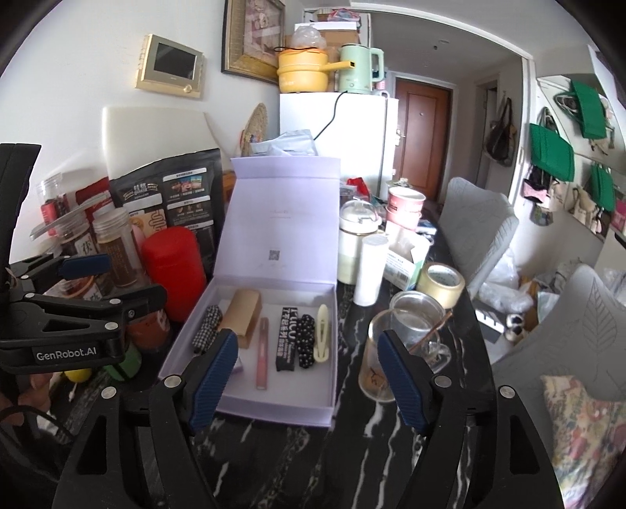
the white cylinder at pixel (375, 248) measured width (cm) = 4
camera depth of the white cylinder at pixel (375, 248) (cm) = 38
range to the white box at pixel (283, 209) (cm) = 45
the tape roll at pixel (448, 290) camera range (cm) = 41
